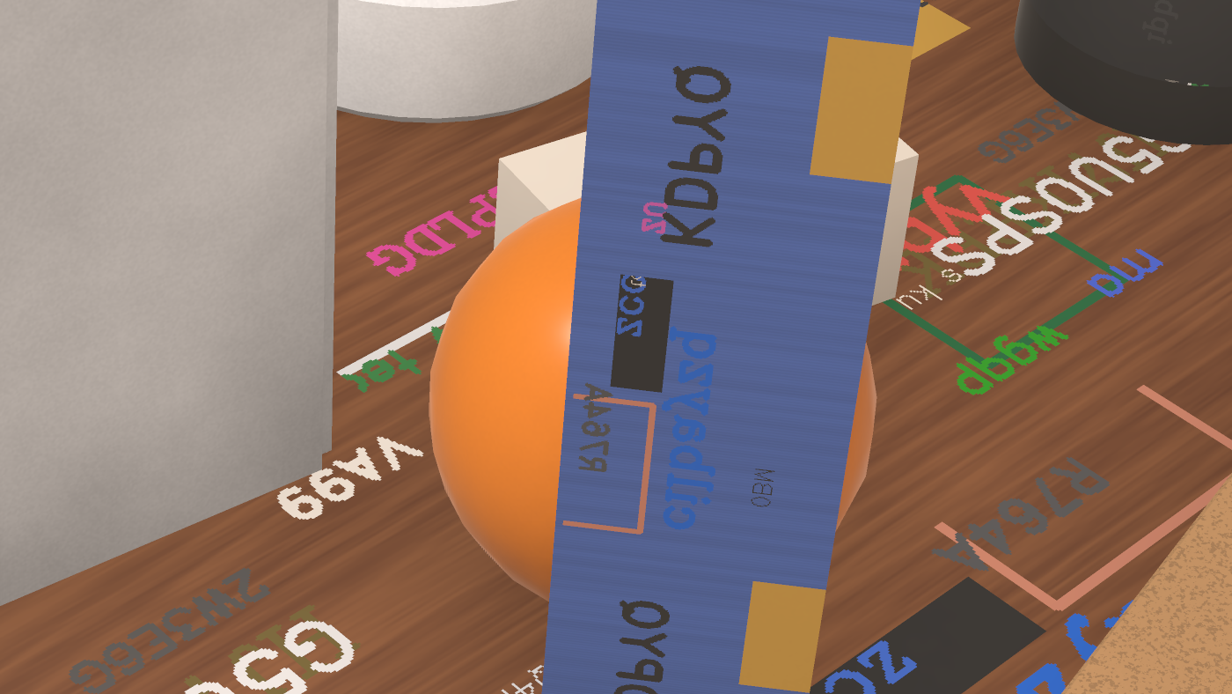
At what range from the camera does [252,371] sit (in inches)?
20.23

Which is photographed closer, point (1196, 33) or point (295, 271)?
point (295, 271)

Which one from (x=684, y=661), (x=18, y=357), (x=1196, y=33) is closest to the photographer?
(x=684, y=661)

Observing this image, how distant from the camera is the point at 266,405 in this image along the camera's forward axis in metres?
0.52

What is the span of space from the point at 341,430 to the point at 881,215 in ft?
0.64

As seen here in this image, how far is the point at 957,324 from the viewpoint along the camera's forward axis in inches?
23.05

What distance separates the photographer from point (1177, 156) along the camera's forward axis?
635 mm

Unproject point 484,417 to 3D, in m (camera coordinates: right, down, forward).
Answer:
(-0.021, 0.011, 0.481)

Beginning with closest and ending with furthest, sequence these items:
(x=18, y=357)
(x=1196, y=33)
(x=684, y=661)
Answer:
(x=684, y=661)
(x=18, y=357)
(x=1196, y=33)

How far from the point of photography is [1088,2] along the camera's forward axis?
0.63 meters

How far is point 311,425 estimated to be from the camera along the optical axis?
531mm

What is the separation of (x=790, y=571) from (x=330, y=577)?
0.13 m

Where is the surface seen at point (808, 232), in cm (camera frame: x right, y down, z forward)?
(2.4, -1.4, 37.8)

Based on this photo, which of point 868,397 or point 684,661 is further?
point 868,397

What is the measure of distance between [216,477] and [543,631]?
6.4 centimetres

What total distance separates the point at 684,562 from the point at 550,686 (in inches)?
1.27

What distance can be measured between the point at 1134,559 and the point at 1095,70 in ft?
0.46

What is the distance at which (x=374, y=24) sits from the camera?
605 mm

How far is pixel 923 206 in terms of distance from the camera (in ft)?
2.02

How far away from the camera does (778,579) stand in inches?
16.35

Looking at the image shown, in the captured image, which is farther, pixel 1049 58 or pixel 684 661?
pixel 1049 58

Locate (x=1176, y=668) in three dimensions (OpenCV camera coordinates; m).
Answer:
(0.090, 0.051, 0.482)

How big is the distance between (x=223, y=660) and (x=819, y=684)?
10.0 cm
